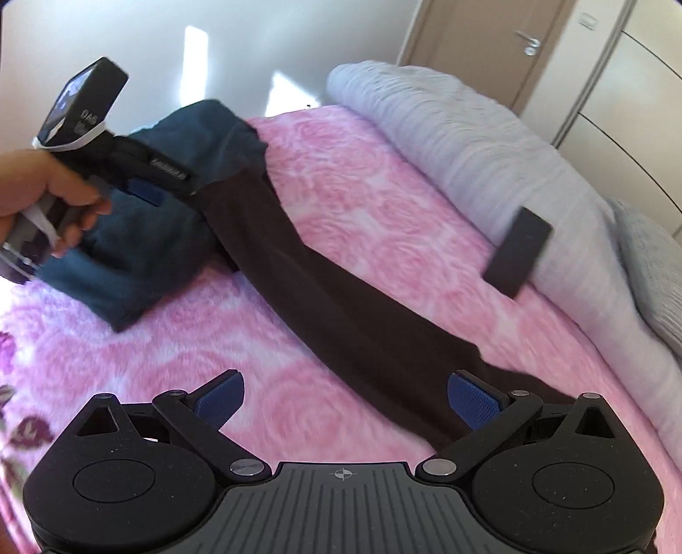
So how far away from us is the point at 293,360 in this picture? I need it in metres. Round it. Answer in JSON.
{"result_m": 0.32}

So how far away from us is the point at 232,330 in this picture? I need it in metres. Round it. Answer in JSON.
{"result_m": 0.32}

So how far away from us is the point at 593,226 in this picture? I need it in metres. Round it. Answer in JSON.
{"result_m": 0.50}

